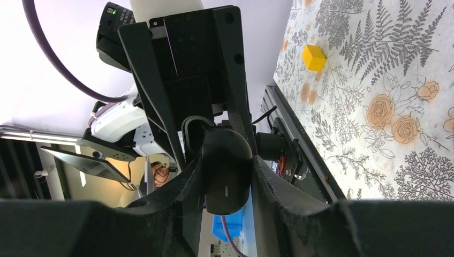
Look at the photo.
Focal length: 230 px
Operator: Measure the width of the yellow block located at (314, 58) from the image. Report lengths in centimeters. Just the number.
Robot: 4.4
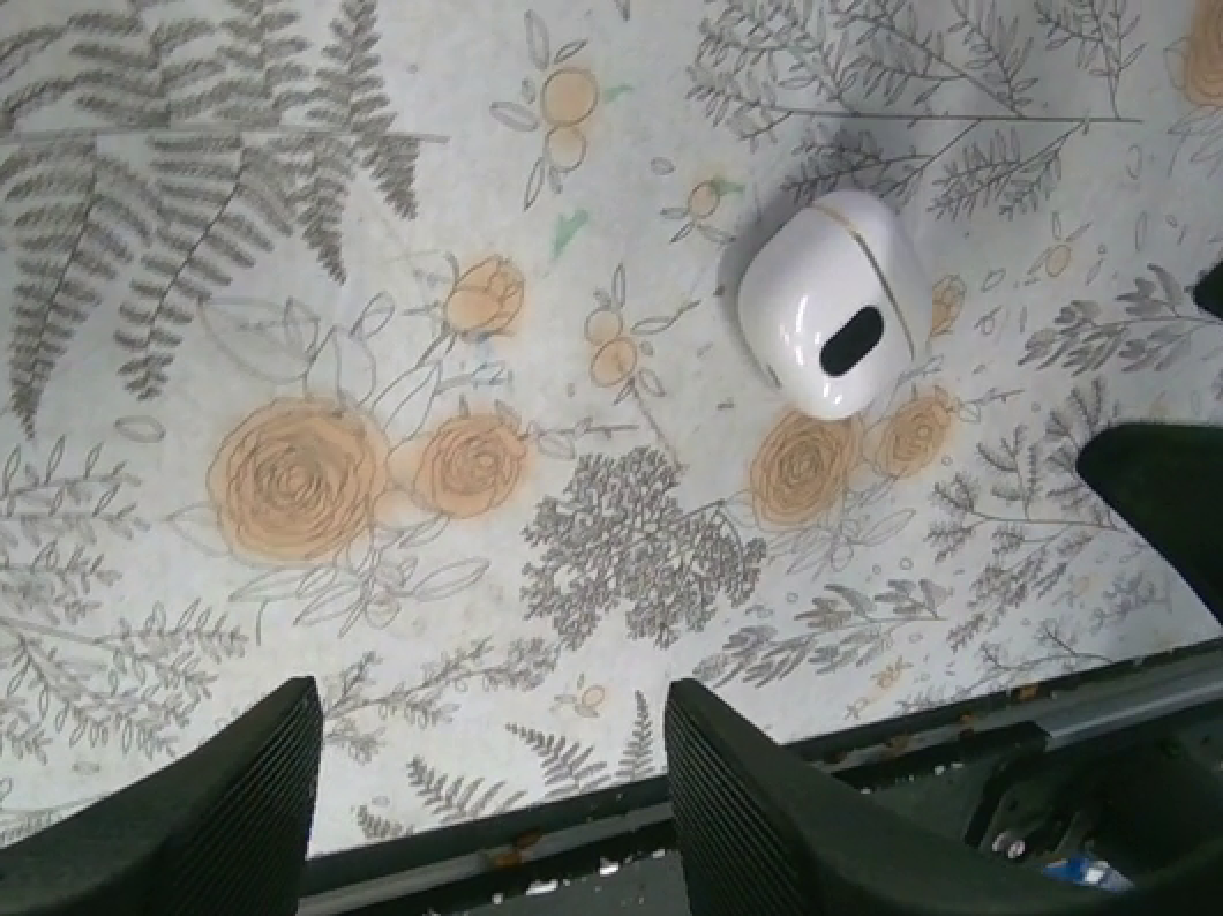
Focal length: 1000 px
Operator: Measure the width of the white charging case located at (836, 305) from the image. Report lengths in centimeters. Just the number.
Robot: 4.4
